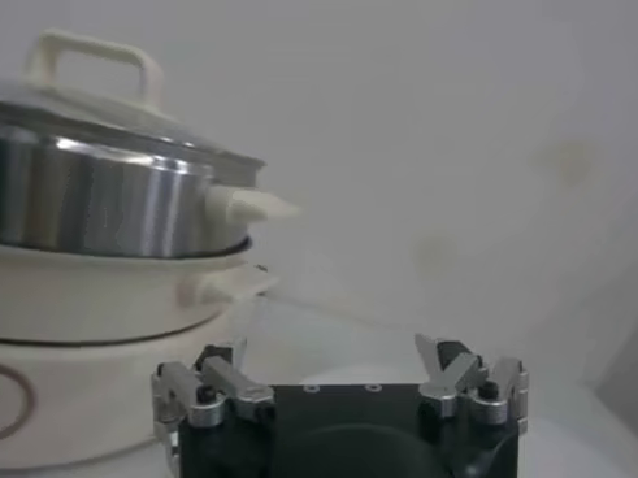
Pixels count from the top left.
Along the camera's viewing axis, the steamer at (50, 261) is 0.226 m out.
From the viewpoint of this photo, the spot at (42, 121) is 0.214 m away.
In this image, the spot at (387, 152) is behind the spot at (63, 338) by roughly 0.422 m.
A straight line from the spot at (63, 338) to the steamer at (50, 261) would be 0.049 m long.
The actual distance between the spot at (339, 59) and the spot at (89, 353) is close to 0.552 m.
